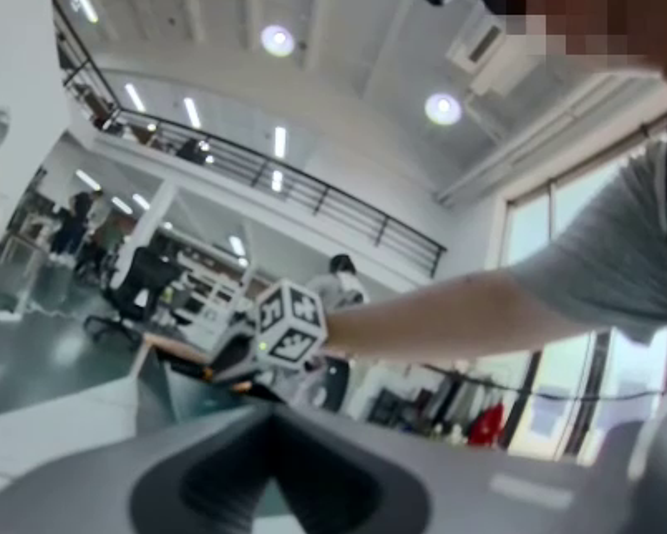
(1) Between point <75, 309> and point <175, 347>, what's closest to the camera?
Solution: point <175, 347>
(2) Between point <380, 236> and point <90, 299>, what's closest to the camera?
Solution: point <90, 299>
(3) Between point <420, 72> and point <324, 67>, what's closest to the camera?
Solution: point <420, 72>
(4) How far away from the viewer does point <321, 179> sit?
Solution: 4.59 m
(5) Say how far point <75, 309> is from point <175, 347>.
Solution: 2.36 m
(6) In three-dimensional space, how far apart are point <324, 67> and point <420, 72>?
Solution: 2.02 m
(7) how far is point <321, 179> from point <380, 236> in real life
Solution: 1.50 m
